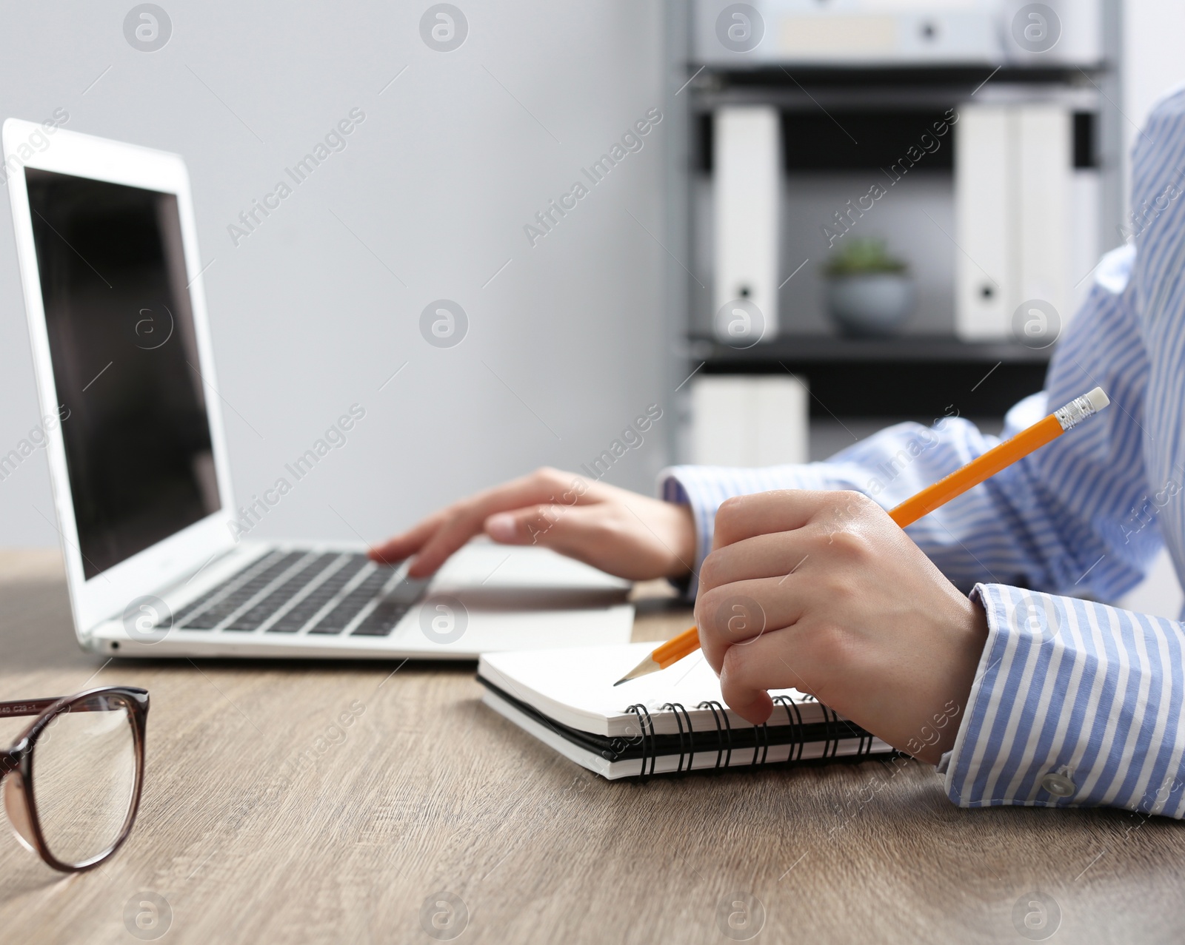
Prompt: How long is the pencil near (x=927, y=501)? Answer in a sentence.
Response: I make the pencil near (x=927, y=501) about 178 millimetres.

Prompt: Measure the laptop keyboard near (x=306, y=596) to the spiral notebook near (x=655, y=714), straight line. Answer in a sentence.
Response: It comes to 232 millimetres.

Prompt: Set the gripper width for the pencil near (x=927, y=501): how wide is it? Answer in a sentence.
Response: It's about 7 millimetres across.

